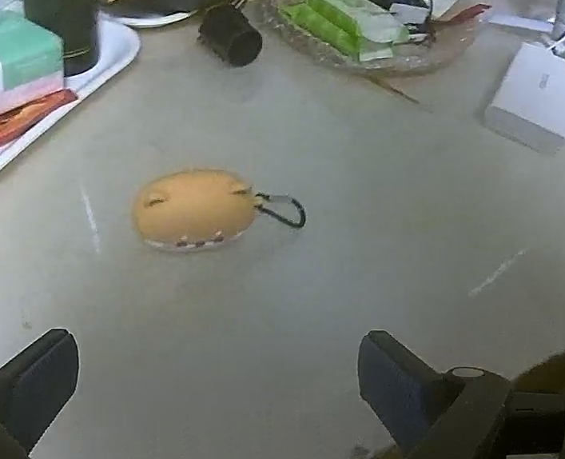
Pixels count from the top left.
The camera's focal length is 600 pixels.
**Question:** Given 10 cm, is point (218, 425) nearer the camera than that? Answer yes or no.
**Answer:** no

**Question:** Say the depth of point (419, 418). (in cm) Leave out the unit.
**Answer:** 10.9

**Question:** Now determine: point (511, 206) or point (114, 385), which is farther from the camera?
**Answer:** point (511, 206)

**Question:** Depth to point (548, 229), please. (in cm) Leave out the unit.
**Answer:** 41.3

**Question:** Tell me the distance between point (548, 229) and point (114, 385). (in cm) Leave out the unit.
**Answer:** 31.9

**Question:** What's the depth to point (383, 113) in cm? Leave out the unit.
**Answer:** 48.7

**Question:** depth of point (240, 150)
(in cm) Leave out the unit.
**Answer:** 43.5

